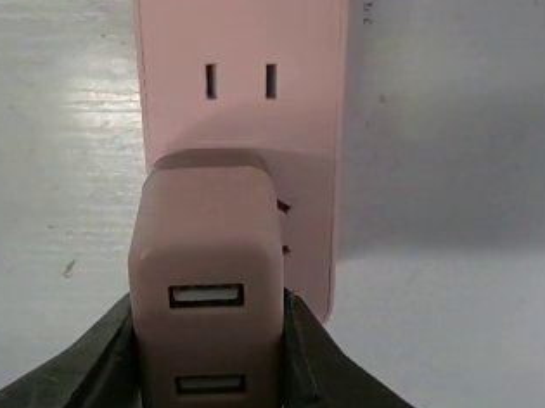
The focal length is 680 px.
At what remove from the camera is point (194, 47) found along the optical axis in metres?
0.142

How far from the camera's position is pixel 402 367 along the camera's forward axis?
8.19 inches

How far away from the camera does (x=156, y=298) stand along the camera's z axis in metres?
0.112

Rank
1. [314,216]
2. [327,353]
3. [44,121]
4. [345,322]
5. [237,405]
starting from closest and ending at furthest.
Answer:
1. [237,405]
2. [327,353]
3. [314,216]
4. [44,121]
5. [345,322]

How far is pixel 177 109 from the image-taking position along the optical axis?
14.8 centimetres

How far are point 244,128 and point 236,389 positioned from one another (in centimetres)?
7.1

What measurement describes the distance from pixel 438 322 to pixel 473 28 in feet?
0.276

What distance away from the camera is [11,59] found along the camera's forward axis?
0.171 m

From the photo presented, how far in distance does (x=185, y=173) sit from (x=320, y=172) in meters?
0.032

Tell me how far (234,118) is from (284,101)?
11 mm

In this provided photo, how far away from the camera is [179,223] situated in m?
0.116

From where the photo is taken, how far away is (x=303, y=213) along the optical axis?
0.515ft

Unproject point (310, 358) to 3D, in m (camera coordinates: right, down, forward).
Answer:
(0.006, 0.024, 0.105)

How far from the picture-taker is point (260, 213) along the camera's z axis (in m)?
0.122

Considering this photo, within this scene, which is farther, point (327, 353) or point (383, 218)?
point (383, 218)

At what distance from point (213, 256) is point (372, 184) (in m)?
0.082

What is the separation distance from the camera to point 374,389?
0.094 meters

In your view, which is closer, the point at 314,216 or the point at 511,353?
the point at 314,216

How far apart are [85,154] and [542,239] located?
12.6cm

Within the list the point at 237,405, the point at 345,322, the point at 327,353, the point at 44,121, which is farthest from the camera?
the point at 345,322

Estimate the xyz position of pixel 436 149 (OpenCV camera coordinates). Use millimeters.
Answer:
(42, -14, 179)

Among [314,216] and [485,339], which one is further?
[485,339]

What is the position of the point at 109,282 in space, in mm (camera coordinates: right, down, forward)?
(-48, 23, 197)
